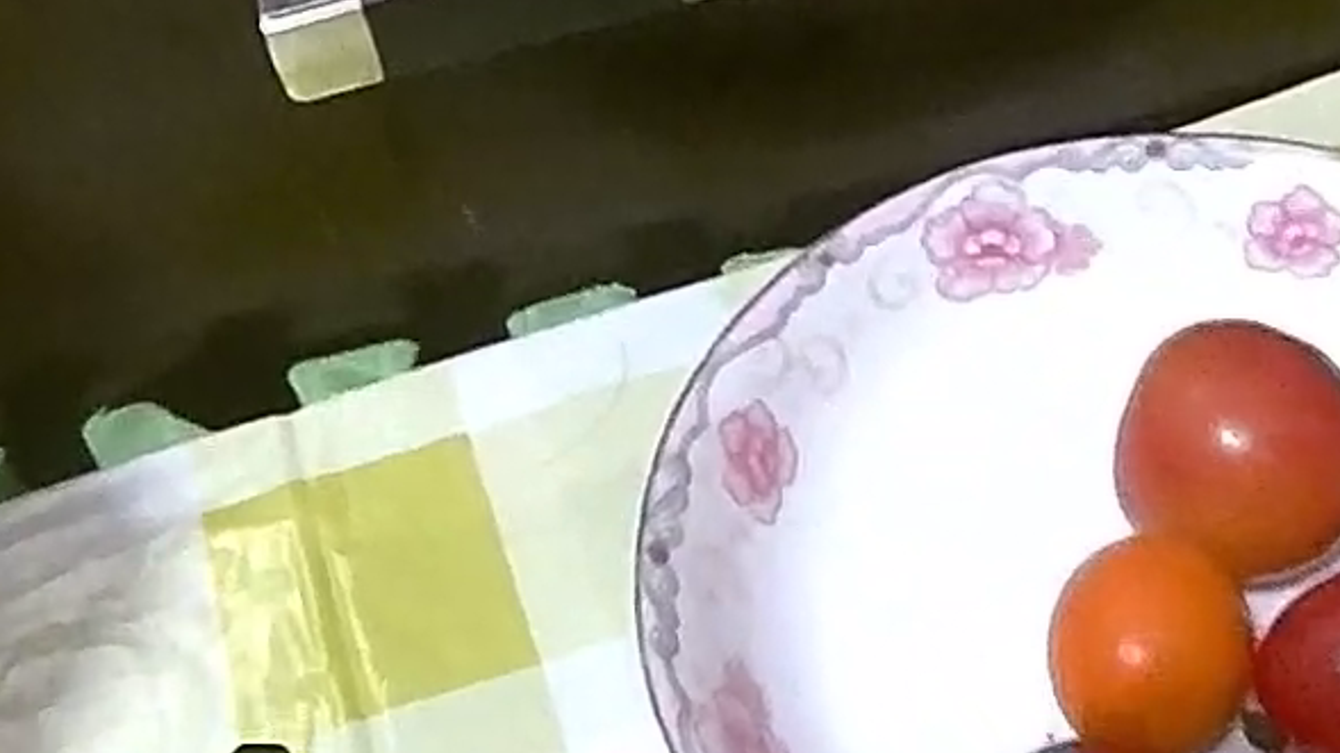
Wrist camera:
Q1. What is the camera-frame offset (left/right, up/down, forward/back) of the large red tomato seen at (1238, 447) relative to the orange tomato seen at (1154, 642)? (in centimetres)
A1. 1.7 centimeters to the right, 2.8 centimeters up and 1.2 centimeters forward

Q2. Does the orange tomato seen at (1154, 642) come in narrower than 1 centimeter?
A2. No

